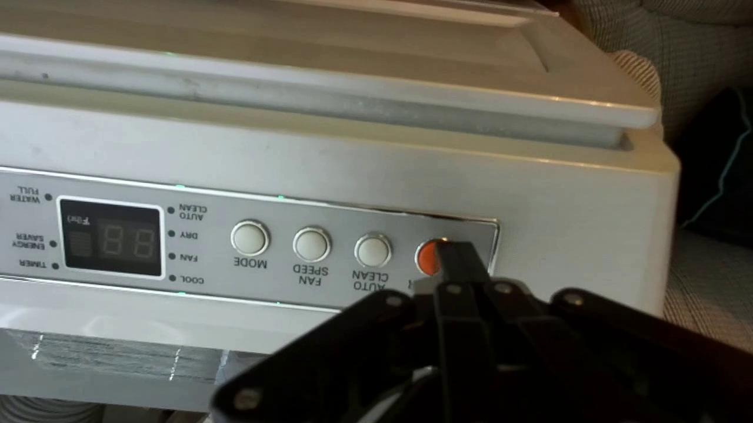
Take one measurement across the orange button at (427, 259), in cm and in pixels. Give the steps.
Real size ≈ 1.5 cm
Edge pixels: (425, 274), (432, 240)
Size in pixels = √((432 − 425)² + (274 − 240)²) = 35 px
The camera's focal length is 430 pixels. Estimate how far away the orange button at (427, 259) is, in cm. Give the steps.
Depth = focal length × real size ÷ size in pixels = 430 × 1.5 ÷ 35 = 18.4 cm
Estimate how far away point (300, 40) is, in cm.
20.5
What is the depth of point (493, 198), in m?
0.175
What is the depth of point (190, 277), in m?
0.184
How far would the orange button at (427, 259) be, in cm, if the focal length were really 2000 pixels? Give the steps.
Depth = focal length × real size ÷ size in pixels = 2000 × 1.5 ÷ 35 = 85.7 cm
